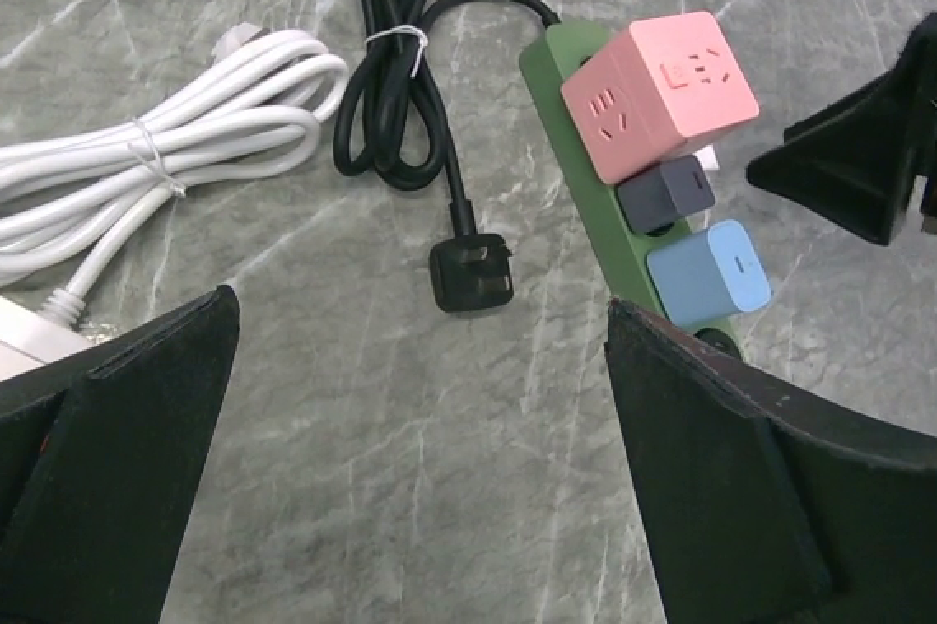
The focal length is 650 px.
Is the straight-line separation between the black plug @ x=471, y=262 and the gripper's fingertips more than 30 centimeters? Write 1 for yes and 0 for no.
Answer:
0
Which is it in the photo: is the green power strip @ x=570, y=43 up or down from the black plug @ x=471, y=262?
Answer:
up
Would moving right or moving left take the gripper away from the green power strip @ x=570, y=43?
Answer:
left
